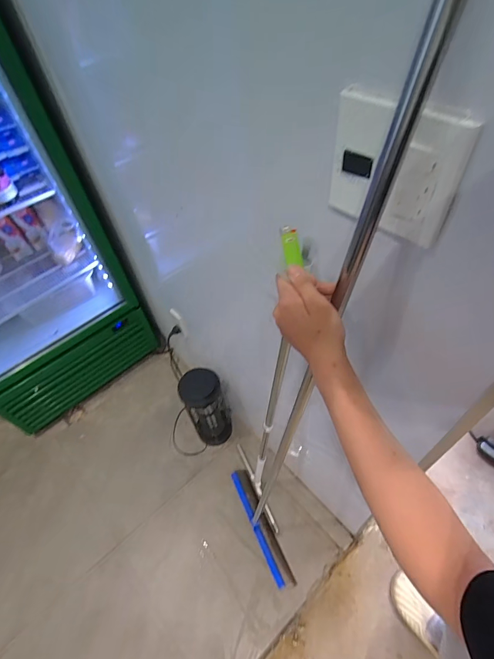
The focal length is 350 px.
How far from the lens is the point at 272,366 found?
1565 mm

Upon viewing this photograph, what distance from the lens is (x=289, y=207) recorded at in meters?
1.43

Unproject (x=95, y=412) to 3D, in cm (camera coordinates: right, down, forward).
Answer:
(-69.8, 38.4, 160.5)

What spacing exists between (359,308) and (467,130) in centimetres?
25.9

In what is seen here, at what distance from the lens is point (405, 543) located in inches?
12.75

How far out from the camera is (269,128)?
102.6cm

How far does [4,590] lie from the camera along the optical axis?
1196mm

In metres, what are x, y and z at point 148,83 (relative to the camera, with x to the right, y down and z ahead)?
(-0.284, -0.716, 1.050)

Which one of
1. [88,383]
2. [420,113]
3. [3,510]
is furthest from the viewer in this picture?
[88,383]

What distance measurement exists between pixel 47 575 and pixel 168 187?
1545 mm

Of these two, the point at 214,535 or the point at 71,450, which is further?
the point at 71,450

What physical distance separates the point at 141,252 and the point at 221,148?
515 mm

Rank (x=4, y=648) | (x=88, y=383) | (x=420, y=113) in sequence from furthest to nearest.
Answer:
(x=88, y=383)
(x=4, y=648)
(x=420, y=113)

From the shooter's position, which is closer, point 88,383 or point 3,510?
point 3,510

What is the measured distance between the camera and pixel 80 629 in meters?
1.13

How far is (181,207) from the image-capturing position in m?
1.53

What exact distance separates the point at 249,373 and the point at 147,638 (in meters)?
0.99

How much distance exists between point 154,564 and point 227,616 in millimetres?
308

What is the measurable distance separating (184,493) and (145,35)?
143.1 cm

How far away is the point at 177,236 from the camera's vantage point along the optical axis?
164.6cm

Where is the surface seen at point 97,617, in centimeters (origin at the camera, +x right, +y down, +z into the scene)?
(-50.4, 97.1, 114.3)

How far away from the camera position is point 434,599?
29.2 cm

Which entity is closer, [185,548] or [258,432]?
[185,548]
